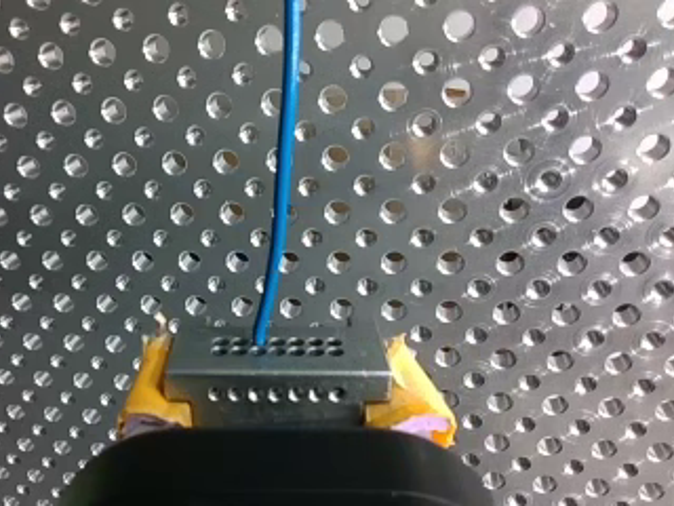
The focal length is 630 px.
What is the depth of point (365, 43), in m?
0.205
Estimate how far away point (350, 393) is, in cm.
11.5
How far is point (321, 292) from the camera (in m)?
0.248
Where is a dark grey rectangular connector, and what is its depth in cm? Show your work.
Position in the image: (304, 380)
Edge pixels: (167, 376), (390, 376)
Apparent size = 390 - 167 = 223 px
Real size: about 4.0 cm
Depth = focal length * real size / apparent size = 630 * 4.0 / 223 = 11.3 cm
